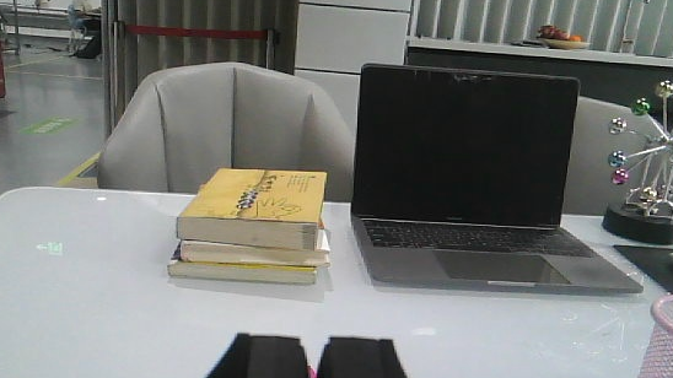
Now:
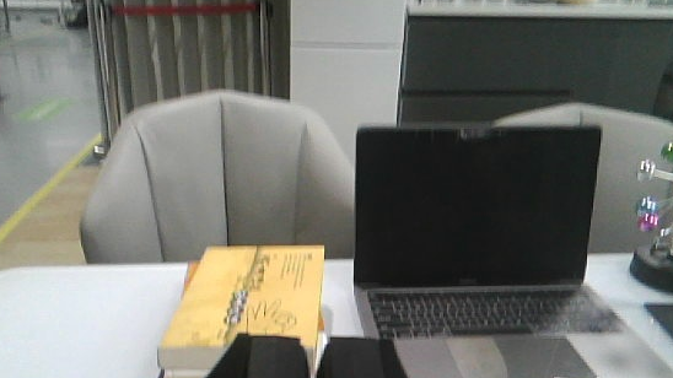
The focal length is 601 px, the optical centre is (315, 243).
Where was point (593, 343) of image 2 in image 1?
[565, 261]
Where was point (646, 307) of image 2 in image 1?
[614, 247]
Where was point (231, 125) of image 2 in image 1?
[242, 91]
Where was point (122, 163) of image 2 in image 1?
[141, 113]
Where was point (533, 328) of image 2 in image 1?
[512, 249]
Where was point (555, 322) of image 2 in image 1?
[532, 247]
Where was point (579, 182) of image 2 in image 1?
[557, 130]
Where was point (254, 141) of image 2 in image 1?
[263, 108]
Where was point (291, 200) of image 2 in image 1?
[294, 165]
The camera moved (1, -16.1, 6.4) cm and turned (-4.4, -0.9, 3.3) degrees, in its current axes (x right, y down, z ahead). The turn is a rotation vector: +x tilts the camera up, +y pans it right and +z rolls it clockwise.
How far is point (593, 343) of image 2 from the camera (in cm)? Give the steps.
Same point in image 1: (565, 261)
Lens distortion: small
With the camera's turn undone = (565, 261) rotated by (4.4, 0.9, -3.3) degrees = (576, 200)
Disparity in y = 200 - 343 = -143 px
Pixels from centre = 200 - 243 = -43 px
Depth = (focal length * move down - pixels from centre * move ahead) / disparity = (601 * (-16.1) - (-43) * 6.4) / (-143) = (-9676.1 - (-275.2)) / (-143) = -9400.9 / (-143) = 65.7 cm
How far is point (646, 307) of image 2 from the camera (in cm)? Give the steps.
Same point in image 1: (614, 247)
Lens distortion: small
With the camera's turn undone = (614, 247) rotated by (4.4, 0.9, -3.3) degrees = (625, 183)
Disparity in y = 183 - 307 = -124 px
Pixels from centre = 183 - 243 = -60 px
Depth = (focal length * move down - pixels from centre * move ahead) / disparity = (601 * (-16.1) - (-60) * 6.4) / (-124) = (-9676.1 - (-384)) / (-124) = -9292.1 / (-124) = 74.9 cm
